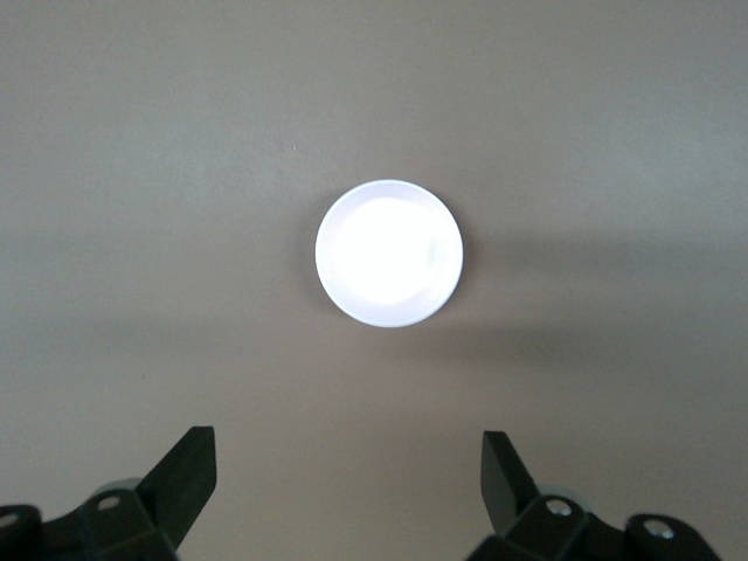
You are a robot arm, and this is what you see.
To aim at the white bowl at (388, 236), where should the TCP go, across and up or down?
Answer: right by 0.020 m; up by 0.084 m
i need the depth for the white bowl at (388, 236)
Answer: about 0.407 m
